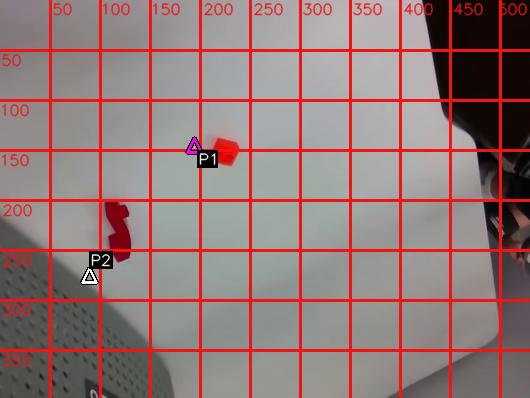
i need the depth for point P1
14.1 in

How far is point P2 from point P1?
5.5 in

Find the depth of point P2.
15.8 in

